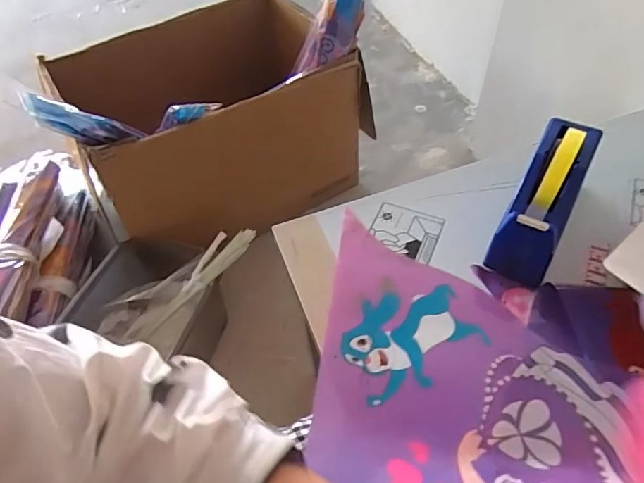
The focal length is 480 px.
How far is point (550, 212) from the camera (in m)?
0.533
